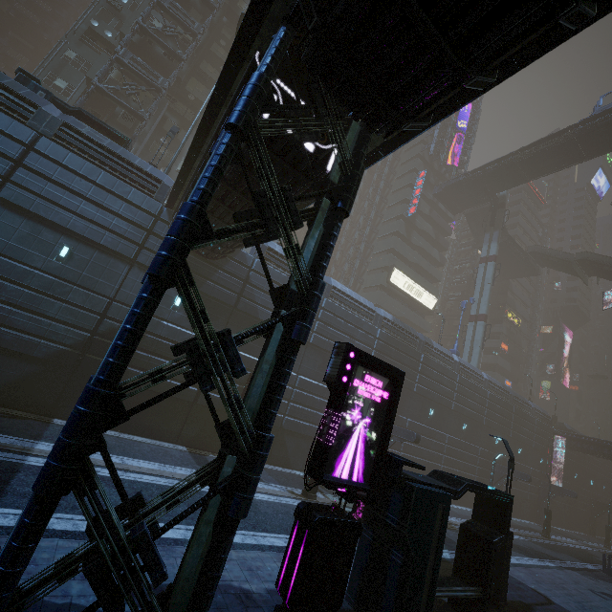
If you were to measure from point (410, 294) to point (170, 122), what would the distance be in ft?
121

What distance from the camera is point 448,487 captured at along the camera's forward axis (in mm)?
8664

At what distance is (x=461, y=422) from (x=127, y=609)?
32.5 meters

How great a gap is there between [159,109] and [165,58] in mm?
5531

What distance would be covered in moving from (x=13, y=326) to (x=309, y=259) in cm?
1495

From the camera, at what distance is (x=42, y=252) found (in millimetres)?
14477

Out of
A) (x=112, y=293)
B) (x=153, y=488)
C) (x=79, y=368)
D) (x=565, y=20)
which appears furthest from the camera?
(x=112, y=293)

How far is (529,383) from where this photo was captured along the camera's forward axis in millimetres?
61062

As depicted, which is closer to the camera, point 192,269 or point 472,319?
point 192,269

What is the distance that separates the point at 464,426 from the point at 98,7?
177 ft

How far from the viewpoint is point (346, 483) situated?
7238 millimetres

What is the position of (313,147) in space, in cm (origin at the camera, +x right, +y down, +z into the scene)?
(19, -419, 809)

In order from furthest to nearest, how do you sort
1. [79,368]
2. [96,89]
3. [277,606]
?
[96,89]
[79,368]
[277,606]

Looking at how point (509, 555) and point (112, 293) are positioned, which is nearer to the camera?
point (509, 555)

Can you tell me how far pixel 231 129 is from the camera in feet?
17.7

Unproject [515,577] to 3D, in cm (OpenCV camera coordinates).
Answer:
(1013, 1309, 1477)

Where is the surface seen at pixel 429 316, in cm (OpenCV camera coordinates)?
(2514, 223, 6212)

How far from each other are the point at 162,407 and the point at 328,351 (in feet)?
37.6

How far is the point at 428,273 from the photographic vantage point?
4869 cm

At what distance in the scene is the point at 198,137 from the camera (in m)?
11.5

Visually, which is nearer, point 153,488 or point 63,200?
point 153,488

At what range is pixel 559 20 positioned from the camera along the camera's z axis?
4.18m

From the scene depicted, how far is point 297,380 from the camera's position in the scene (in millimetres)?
21141
